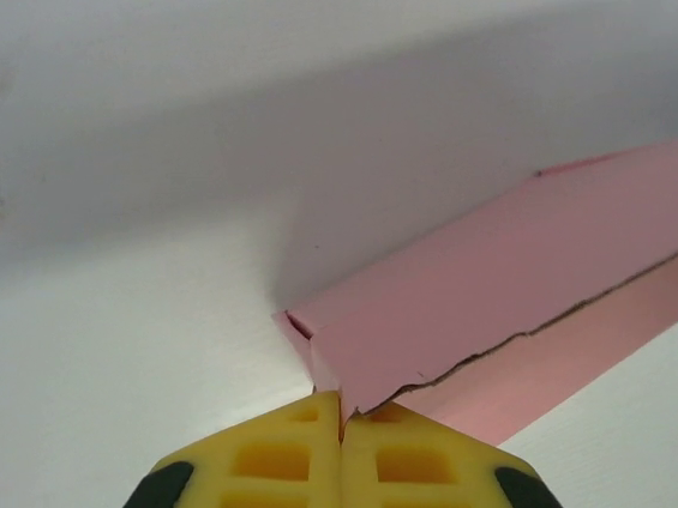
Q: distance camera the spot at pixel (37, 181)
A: about 20.0 centimeters
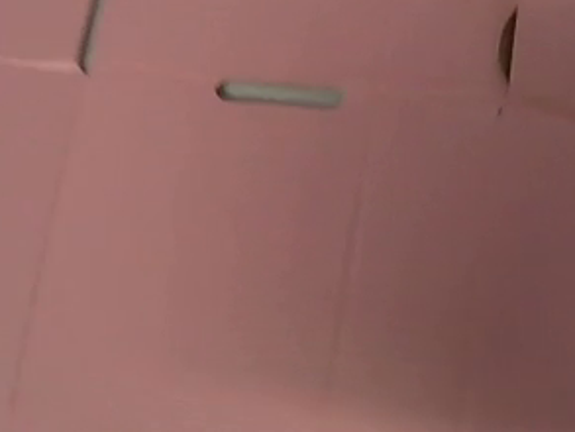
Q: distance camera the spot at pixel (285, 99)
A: about 16.6 centimeters
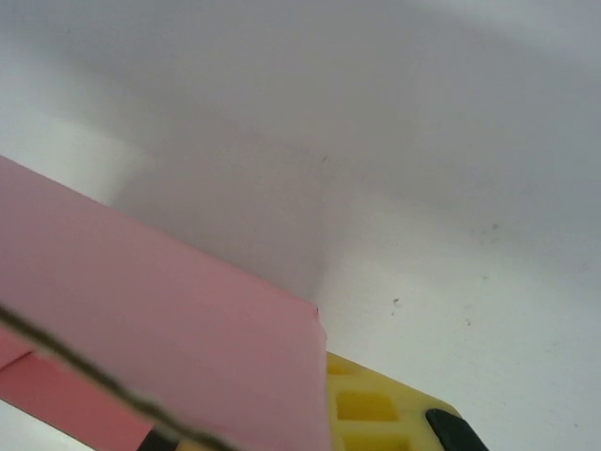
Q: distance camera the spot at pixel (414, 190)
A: about 22.0 centimeters
